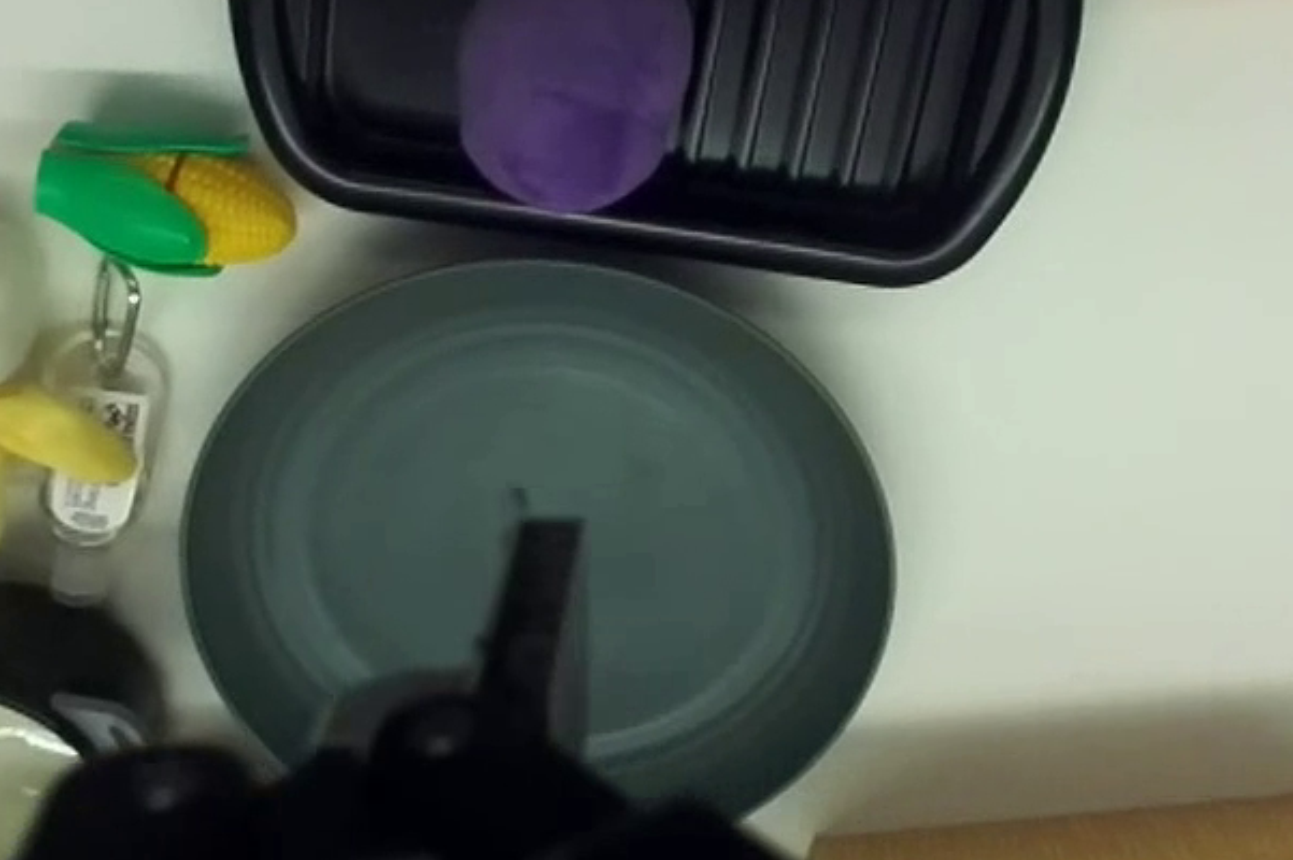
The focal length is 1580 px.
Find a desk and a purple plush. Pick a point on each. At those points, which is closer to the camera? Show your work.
Desk: at (1214, 327), depth ~ 55.4 cm
Purple plush: at (577, 78), depth ~ 45.2 cm
Compare the depths: 45.2 < 55.4
Closer to the camera: purple plush
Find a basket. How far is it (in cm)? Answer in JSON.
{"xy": [1124, 858], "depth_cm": 60.4}
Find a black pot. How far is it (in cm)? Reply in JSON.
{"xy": [16, 646], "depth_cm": 55.1}
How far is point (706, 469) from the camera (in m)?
0.578
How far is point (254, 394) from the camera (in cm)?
53.1
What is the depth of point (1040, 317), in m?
0.551
